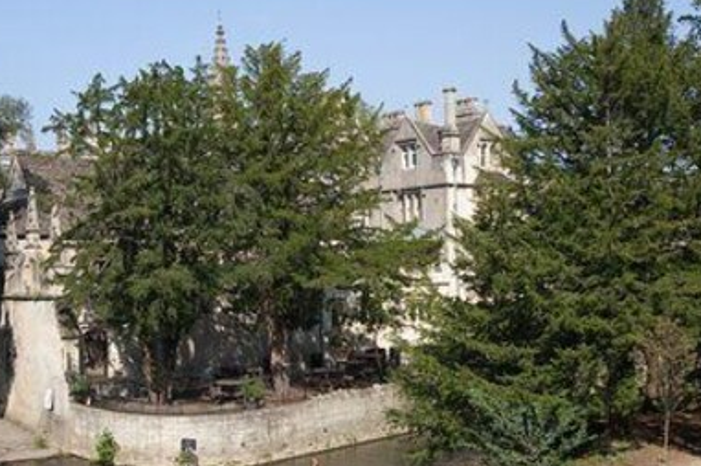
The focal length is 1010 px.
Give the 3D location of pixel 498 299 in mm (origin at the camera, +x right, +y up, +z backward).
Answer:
(3756, -1739, -26840)

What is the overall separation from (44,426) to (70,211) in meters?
8.70

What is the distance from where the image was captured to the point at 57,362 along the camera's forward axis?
37.6 m

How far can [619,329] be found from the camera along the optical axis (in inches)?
1026

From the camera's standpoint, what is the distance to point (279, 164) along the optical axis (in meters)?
38.2

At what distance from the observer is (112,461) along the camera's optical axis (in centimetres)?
3404

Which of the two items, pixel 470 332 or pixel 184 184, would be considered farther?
pixel 184 184

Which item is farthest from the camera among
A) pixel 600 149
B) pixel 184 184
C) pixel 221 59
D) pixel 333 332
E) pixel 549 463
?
pixel 221 59

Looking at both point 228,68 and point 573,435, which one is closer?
point 573,435

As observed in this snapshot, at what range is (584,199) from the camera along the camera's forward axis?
27.1 meters

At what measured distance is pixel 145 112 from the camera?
1370 inches

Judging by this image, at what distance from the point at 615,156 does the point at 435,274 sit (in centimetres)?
2526

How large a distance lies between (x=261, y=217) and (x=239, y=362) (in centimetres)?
981

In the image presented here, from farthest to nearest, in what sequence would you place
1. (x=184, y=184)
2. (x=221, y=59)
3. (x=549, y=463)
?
(x=221, y=59), (x=184, y=184), (x=549, y=463)

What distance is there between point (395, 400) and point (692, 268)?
51.6 ft

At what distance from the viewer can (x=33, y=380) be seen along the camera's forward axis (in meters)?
38.7

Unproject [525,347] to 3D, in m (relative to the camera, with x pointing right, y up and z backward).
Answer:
(4.30, -2.87, -25.95)

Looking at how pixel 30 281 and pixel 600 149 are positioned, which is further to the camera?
pixel 30 281

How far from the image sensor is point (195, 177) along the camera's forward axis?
35431 mm

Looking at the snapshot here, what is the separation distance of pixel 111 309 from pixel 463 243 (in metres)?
13.1

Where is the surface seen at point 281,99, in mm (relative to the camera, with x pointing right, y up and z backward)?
(-2696, 5132, -38917)

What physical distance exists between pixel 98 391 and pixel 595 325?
2048 cm

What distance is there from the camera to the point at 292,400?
39.1m
